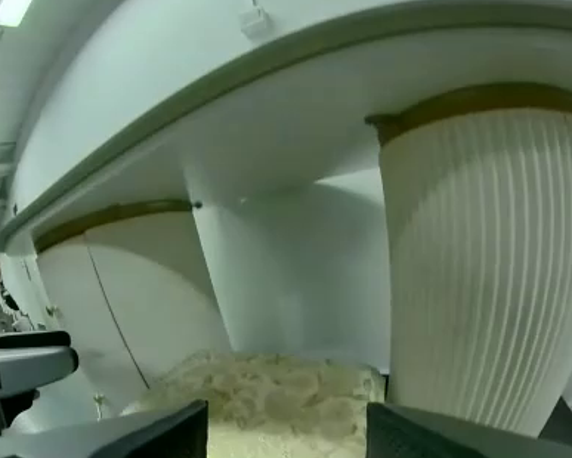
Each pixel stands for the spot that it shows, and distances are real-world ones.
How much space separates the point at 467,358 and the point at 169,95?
1.108 feet

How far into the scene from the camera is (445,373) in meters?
0.178

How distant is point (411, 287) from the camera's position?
22.4cm

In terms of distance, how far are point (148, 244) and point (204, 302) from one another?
0.193 m

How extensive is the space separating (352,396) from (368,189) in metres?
0.485

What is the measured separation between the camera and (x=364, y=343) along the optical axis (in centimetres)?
62.3

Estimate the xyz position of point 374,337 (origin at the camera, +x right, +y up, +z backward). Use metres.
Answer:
(0.282, -0.326, -0.610)

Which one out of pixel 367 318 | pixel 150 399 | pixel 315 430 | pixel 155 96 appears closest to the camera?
pixel 155 96

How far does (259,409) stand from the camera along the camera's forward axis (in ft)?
0.742

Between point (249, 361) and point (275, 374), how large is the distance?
0.200 ft

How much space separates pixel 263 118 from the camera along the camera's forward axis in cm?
18.9

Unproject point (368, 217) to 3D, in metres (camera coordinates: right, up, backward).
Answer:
(0.218, 0.035, -0.584)

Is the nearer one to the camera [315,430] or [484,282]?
[484,282]

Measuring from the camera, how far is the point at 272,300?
0.715 meters

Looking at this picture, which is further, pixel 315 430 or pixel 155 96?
pixel 315 430

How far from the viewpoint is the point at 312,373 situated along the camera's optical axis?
0.282 m

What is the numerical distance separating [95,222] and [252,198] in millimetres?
434

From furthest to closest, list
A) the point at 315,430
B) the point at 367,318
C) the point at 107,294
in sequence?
the point at 367,318, the point at 107,294, the point at 315,430

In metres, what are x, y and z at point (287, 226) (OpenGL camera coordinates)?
(0.004, 0.007, -0.662)

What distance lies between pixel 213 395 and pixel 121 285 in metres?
0.253

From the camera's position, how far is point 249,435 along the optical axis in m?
0.192

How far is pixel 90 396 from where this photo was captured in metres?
0.294

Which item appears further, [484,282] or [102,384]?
[102,384]
